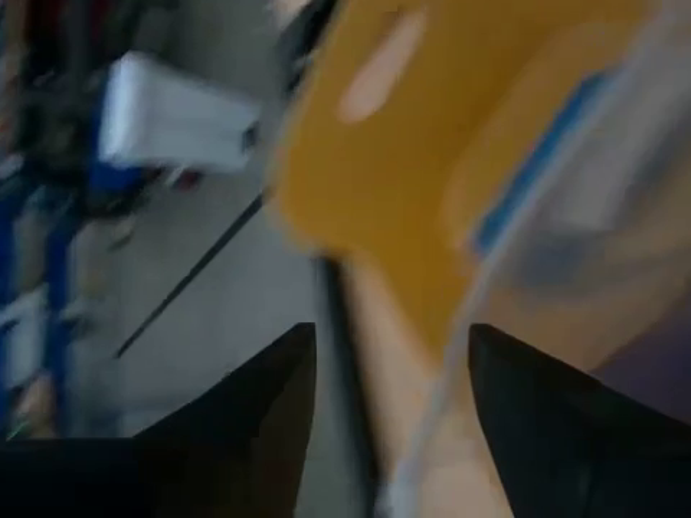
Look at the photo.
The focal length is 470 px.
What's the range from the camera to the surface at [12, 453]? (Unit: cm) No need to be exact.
3 cm
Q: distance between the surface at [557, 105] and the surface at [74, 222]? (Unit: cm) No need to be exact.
403 cm
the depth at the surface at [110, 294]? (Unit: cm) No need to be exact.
436 cm
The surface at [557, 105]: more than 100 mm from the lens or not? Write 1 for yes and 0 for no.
1
